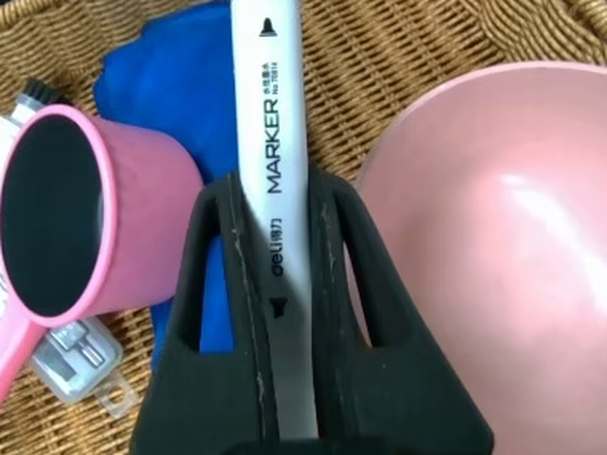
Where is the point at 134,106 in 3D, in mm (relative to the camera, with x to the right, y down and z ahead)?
(-84, -60, 245)

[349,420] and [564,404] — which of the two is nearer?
[349,420]

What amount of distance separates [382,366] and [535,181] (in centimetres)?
19.3

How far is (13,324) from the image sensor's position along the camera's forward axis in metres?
0.205

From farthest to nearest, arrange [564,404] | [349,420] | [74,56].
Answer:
[74,56], [564,404], [349,420]

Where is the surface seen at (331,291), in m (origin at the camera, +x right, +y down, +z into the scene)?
(0.004, 0.011, 0.089)

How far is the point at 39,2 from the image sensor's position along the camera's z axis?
0.773ft

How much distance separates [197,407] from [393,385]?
0.090 feet

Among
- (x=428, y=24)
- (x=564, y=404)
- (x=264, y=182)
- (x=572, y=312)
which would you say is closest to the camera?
(x=264, y=182)

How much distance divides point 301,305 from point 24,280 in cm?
14.3

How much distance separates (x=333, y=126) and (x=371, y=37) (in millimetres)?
60

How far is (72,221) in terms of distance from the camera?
0.625ft

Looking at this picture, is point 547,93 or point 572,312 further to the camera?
point 572,312

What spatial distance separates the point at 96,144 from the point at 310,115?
0.134 meters

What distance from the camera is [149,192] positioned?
189 millimetres

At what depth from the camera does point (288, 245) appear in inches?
4.25

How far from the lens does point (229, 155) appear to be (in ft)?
0.756

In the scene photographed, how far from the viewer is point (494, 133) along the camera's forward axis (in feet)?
0.751

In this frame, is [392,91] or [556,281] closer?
[556,281]

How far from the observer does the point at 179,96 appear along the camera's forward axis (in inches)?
9.46

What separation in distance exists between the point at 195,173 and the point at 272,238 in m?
0.121

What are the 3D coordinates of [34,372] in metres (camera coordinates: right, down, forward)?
(-0.136, 0.074, 0.246)

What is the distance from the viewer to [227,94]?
240 mm
